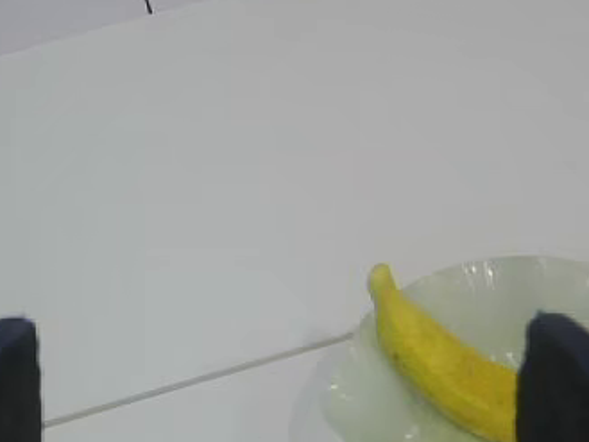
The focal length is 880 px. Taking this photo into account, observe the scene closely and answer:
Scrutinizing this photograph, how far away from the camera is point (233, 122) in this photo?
0.859 meters

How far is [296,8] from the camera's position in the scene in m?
1.021

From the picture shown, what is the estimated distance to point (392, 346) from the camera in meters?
0.534

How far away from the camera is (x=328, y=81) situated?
883 mm

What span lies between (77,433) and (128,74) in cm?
49.0

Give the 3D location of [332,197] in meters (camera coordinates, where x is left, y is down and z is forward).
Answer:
(-0.032, -0.020, 0.741)

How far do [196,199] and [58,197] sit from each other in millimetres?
142

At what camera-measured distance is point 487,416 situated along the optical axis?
51.6cm

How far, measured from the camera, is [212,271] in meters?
0.700

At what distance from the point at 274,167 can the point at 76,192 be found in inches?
7.55

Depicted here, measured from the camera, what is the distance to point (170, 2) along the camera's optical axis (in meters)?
1.081

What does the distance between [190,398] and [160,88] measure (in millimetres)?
432

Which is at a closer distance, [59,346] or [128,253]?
[59,346]

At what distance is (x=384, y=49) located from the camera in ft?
2.975

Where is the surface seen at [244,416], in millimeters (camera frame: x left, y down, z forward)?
(33, 126, 585)

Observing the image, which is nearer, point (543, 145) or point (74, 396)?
point (74, 396)

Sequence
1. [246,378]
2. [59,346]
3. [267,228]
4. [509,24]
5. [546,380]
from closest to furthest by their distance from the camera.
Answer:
[546,380]
[246,378]
[59,346]
[267,228]
[509,24]

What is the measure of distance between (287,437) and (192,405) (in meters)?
0.073

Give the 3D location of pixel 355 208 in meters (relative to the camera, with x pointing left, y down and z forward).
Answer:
(-0.050, -0.010, 0.725)

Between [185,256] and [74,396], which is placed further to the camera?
[185,256]

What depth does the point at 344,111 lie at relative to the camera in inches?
32.81

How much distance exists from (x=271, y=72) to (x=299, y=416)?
44.3 cm

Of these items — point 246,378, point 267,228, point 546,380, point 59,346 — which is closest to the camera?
point 546,380
